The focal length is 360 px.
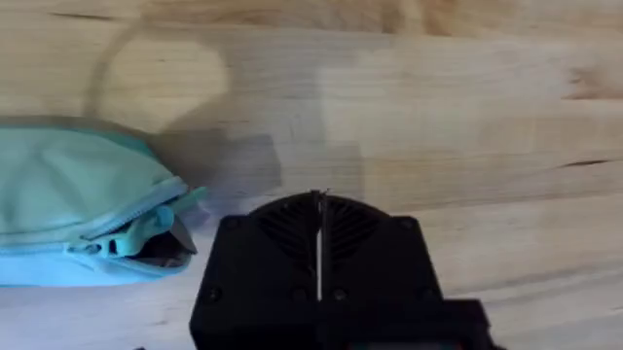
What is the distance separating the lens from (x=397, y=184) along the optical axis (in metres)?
0.284

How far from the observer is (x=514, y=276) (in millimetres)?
348

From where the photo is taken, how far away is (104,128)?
0.714 ft

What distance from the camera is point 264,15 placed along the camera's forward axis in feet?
0.739

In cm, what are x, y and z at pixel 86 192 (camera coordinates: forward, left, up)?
(15.6, 10.0, -1.0)

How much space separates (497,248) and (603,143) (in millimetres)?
139

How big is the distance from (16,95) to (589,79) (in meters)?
0.422

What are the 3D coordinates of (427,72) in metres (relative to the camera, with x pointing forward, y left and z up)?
(0.266, -0.084, 0.073)

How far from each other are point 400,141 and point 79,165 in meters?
0.207

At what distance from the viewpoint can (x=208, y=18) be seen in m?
0.217

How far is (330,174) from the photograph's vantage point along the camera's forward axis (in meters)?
0.266

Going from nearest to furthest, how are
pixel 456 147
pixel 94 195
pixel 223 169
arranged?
pixel 94 195
pixel 223 169
pixel 456 147

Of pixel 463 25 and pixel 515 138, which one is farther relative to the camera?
pixel 515 138

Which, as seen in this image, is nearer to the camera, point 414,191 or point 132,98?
point 132,98

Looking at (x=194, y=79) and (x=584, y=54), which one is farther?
(x=584, y=54)

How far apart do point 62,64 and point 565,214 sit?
422 millimetres

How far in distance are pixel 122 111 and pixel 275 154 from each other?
9.9cm

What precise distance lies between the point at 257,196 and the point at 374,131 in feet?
0.324

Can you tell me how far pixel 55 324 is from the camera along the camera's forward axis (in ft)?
0.801

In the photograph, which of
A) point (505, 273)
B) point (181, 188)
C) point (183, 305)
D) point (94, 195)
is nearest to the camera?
point (94, 195)

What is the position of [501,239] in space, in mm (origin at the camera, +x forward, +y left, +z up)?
(330, -172, -65)

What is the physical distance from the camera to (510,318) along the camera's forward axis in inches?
14.37

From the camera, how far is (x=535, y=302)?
0.367 meters
